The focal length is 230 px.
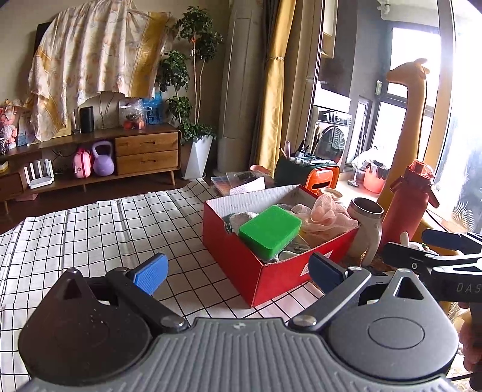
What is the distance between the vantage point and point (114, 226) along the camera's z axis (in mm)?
493

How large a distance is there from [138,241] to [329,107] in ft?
6.533

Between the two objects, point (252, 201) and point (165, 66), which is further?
point (165, 66)

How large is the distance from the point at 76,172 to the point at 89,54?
89.6cm

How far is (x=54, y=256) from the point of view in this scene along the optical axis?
1.189 feet

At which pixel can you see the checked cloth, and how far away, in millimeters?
(90, 229), 469 millimeters

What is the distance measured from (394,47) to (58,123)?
3.617m

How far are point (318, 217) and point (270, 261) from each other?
15.3 centimetres

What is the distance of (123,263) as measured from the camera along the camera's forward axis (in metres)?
0.397

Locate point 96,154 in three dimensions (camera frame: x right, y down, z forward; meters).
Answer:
(-1.032, -0.333, 1.388)

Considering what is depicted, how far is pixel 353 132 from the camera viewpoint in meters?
2.304

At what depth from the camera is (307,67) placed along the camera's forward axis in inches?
58.34

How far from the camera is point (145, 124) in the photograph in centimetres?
165.2

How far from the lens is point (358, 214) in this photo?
1.440 feet

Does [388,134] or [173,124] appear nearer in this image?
[173,124]

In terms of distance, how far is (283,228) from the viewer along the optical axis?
366 millimetres

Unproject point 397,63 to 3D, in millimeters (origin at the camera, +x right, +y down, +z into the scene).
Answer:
(1961, -1678, 1871)

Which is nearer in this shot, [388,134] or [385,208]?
[385,208]
